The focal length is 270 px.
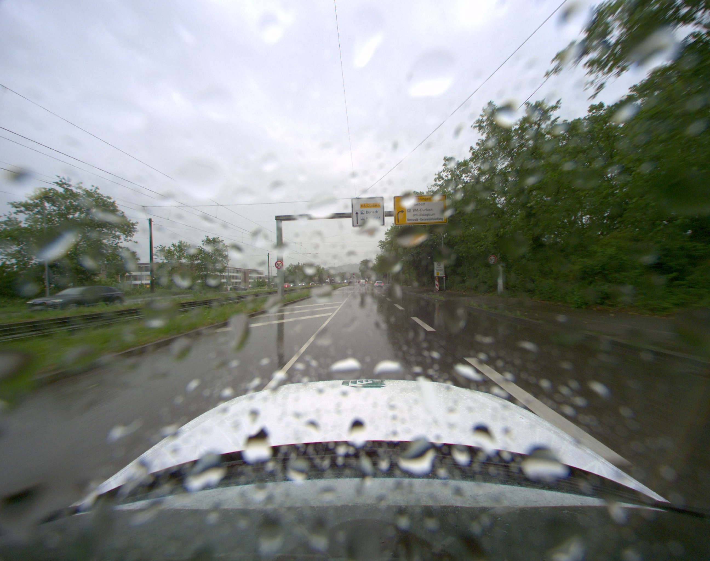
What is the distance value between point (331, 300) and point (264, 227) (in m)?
6.90

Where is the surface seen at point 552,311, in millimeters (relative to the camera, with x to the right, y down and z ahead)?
(7762, 1281, 10737)

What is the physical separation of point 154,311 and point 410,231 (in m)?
17.0

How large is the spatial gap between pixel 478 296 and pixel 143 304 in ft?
77.3

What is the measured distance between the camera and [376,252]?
738 inches

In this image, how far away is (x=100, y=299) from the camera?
1543cm

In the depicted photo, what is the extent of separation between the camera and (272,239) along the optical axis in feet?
61.4

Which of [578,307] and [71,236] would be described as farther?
[71,236]

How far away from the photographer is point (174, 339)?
681cm

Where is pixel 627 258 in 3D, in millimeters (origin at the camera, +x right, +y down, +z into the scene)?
(10555, -778, 10489)

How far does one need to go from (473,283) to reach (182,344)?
21.7 m

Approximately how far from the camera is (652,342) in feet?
18.4

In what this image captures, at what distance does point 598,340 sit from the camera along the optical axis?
6480 mm

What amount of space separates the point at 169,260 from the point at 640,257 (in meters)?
50.5

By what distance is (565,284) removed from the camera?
1337 cm

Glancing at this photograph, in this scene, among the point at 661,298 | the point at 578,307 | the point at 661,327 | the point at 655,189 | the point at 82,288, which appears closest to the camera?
the point at 661,327

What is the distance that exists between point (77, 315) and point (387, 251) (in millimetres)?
17055

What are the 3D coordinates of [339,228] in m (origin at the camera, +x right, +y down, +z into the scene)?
(-1.45, -3.51, 18.54)

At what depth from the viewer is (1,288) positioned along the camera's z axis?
30.7 m

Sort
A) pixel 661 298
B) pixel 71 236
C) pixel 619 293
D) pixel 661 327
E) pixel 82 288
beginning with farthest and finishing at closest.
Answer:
pixel 82 288
pixel 71 236
pixel 619 293
pixel 661 298
pixel 661 327

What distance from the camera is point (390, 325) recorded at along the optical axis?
18515 mm

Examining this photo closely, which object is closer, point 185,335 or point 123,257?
point 185,335

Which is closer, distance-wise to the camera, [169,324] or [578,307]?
[169,324]
